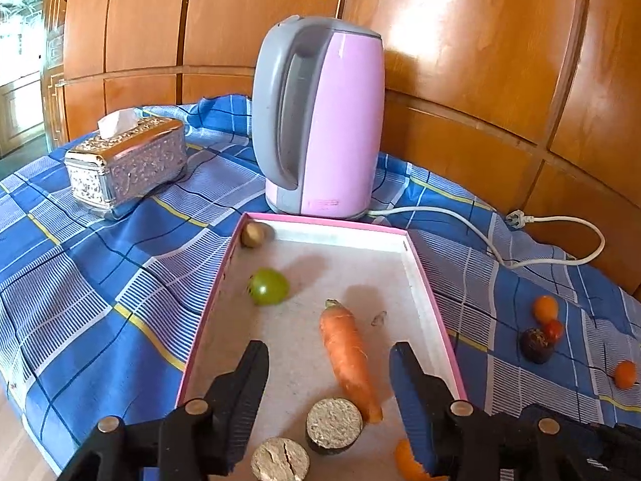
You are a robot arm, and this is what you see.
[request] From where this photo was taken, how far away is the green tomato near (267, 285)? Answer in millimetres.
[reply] 251
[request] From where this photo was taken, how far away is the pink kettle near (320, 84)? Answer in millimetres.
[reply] 265
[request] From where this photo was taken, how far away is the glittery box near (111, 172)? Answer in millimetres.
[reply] 300
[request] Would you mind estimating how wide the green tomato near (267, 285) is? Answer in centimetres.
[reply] 3.5
